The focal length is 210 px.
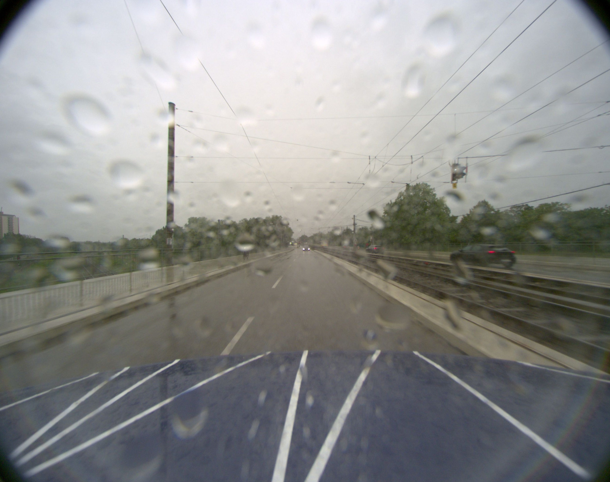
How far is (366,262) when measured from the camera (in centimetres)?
1731

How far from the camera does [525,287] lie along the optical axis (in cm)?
755

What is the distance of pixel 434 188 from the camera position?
4466 centimetres

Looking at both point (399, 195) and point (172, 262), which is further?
point (399, 195)

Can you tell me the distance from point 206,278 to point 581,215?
8672cm

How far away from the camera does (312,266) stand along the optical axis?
15.3m

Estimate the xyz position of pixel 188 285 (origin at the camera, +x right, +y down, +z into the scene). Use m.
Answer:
(-4.53, 1.63, 8.21)

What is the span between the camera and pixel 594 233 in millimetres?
52156

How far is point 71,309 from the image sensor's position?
5.28 meters

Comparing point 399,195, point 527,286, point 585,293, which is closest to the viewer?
point 585,293

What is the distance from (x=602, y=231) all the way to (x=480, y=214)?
102ft

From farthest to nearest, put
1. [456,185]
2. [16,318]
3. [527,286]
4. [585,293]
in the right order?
[456,185]
[527,286]
[585,293]
[16,318]

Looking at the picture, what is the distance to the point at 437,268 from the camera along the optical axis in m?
12.9

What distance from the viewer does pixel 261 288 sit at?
7.97m

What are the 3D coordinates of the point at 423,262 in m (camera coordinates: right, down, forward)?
(8.70, 1.43, 15.86)

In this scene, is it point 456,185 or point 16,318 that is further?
point 456,185

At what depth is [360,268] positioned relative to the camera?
1293 centimetres

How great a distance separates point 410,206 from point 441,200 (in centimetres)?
581

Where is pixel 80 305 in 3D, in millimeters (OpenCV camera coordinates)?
(-5974, 1640, 5659)

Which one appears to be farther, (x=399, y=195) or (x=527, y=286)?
(x=399, y=195)

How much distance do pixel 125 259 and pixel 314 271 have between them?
32.0ft

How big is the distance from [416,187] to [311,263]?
3613cm

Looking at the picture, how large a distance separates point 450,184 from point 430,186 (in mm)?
34403
